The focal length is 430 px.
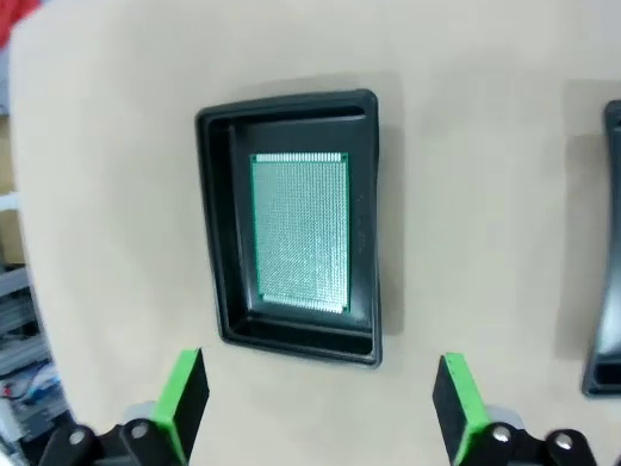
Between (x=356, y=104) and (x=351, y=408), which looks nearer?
(x=356, y=104)

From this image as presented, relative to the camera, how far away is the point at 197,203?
1.175ft

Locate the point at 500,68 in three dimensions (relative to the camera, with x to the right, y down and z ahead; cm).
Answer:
(12.1, -10.6, 24.1)

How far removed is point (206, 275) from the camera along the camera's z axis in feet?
1.216

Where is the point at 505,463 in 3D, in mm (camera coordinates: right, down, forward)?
(43, 51, 78)

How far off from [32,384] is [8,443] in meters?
0.381

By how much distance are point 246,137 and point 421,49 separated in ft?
0.482

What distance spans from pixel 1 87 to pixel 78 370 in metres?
2.255

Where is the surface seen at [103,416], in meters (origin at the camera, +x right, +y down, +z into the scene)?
(-0.293, 0.257, 0.513)

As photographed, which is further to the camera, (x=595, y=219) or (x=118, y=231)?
(x=118, y=231)

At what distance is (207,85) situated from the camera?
330 mm

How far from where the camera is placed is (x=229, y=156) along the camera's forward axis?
1.080ft

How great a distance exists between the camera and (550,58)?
0.226 m

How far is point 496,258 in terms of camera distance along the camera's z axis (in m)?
0.268

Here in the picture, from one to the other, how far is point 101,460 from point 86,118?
1.331 feet

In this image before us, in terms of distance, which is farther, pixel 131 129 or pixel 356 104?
pixel 131 129

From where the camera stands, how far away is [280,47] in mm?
298

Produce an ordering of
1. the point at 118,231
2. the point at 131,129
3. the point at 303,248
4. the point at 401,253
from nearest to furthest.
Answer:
the point at 401,253 → the point at 303,248 → the point at 131,129 → the point at 118,231

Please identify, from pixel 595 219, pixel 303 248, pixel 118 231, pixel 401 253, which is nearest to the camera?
pixel 595 219

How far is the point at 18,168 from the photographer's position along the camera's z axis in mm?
475

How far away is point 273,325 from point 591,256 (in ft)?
0.818

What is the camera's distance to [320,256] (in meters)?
0.320

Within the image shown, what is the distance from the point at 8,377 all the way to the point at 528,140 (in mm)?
1627
